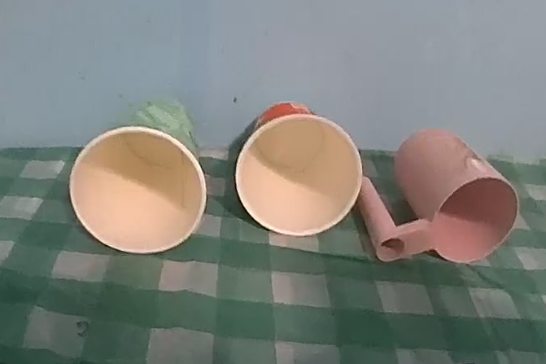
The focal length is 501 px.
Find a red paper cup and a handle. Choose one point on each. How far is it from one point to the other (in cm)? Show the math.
Red paper cup: pixel (298, 174), depth ≈ 38.1 cm
Handle: pixel (380, 224), depth ≈ 34.5 cm
Difference in the image plane ≈ 6.7 cm
Depth difference = 38.1 − 34.5 = 3.6 cm
Straight-line distance = √(difference in the image plane² + depth difference²) = √(6.7² + 3.6²) = 7.6 cm
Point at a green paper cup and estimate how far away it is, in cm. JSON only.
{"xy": [139, 188], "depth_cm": 36.4}
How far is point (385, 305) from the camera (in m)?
0.302
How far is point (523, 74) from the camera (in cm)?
43.1
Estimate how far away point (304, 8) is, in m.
0.391
